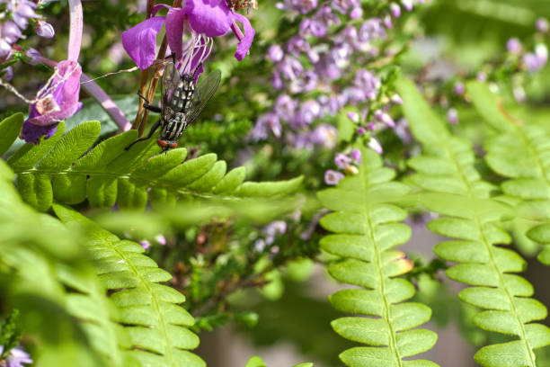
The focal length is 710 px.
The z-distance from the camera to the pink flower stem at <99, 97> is 0.110 m.
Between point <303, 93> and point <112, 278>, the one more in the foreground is point <112, 278>.
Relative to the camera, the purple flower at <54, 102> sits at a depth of 0.097 m.
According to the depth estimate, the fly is 0.106 m from the camera.
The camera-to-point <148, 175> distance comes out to 0.110 m.
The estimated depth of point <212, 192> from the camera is 0.115 m.
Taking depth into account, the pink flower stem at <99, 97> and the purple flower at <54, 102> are 0.013 m apart.
